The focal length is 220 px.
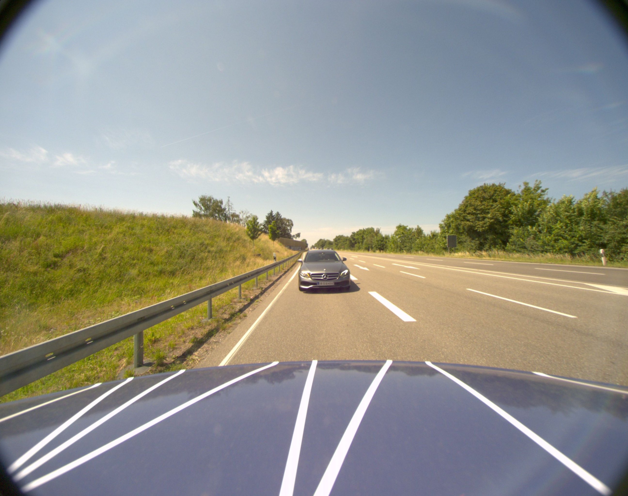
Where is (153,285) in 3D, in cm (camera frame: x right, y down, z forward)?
(-1098, 239, 1502)

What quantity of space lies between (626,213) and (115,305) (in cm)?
3340

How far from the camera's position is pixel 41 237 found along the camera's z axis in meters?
15.0

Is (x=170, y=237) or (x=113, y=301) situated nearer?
(x=113, y=301)

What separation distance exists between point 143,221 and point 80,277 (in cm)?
876

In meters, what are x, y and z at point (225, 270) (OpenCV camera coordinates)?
(-8.46, 1.90, 20.81)

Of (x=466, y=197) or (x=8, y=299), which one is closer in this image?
(x=8, y=299)

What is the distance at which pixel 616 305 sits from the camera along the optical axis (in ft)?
19.0

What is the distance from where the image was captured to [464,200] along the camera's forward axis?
29.8m

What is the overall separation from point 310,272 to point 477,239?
2921 centimetres

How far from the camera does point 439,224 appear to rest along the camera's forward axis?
3676 cm

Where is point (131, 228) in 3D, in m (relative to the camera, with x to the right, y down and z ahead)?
(-15.97, -1.88, 19.20)

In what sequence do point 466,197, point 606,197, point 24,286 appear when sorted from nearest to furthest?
point 24,286 < point 606,197 < point 466,197

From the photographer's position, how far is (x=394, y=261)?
22741 mm

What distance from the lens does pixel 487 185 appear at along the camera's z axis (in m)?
28.1

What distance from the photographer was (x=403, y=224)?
51563 mm

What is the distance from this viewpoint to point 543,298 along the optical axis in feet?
22.1

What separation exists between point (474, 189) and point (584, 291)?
81.8 feet

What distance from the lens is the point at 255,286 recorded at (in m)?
9.80

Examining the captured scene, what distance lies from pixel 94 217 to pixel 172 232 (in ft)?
18.4

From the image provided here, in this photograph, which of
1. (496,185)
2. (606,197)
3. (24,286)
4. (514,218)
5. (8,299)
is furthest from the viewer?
(496,185)

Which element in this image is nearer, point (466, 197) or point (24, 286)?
point (24, 286)

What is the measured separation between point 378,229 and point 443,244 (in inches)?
1445
